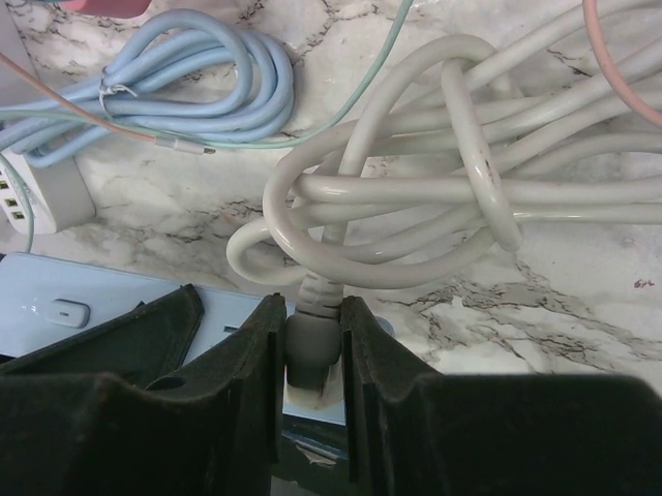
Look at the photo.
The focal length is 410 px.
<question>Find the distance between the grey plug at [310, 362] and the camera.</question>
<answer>about 131 millimeters</answer>
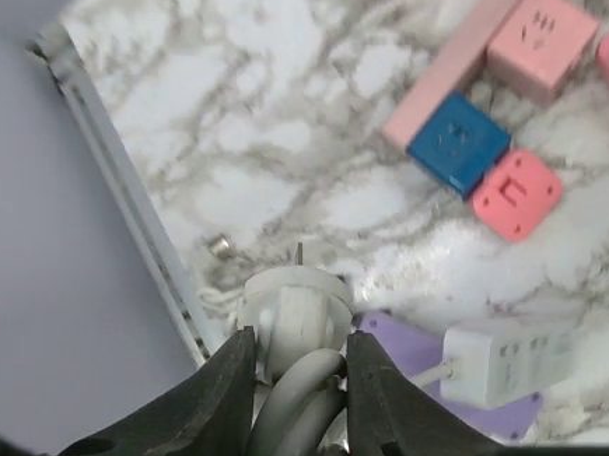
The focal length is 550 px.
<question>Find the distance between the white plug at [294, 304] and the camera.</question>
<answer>about 144 millimeters</answer>
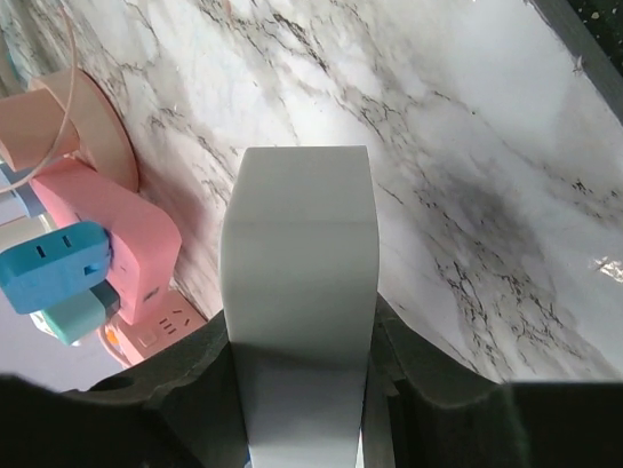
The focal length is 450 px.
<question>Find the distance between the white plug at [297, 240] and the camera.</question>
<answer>about 85 millimeters</answer>
